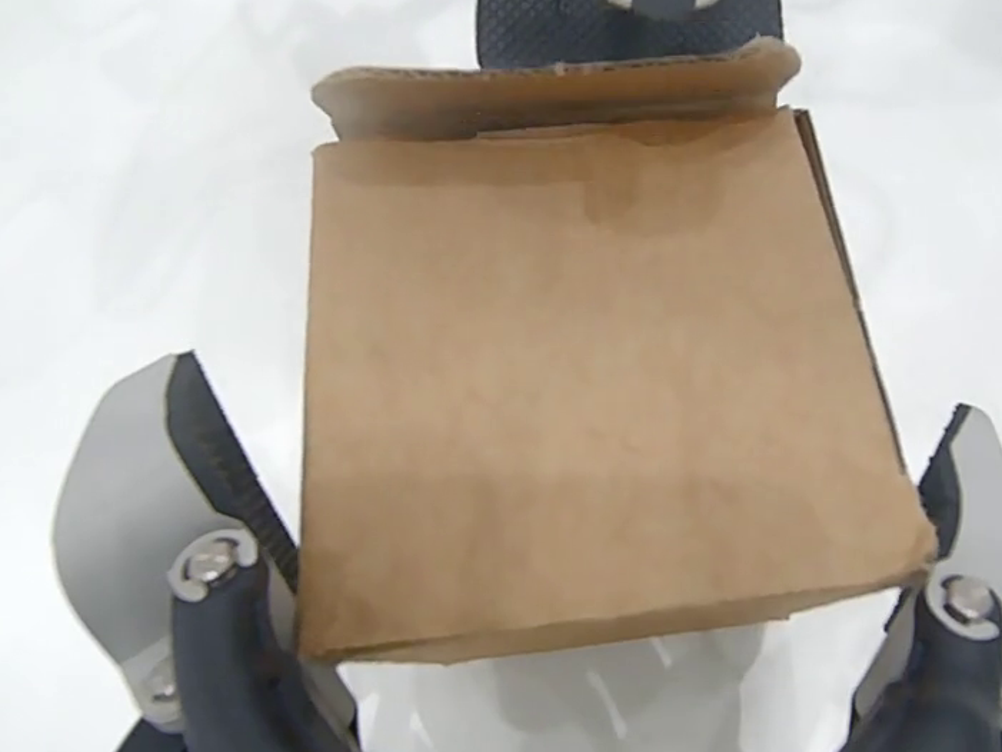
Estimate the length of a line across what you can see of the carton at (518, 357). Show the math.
Physical size ≈ 7.9 cm
Edges: (304, 372), (866, 333)
Size in pixels = √((866 - 304)² + (372 - 333)²) = 563 px
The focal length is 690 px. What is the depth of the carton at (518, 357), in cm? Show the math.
Depth = focal length × physical size / size in pixels = 690 × 7.9 / 563 = 9.7 cm
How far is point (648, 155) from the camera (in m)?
0.109
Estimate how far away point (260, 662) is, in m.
0.071
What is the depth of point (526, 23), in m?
0.127
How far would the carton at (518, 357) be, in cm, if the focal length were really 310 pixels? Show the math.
Depth = focal length × physical size / size in pixels = 310 × 7.9 / 563 = 4.3 cm
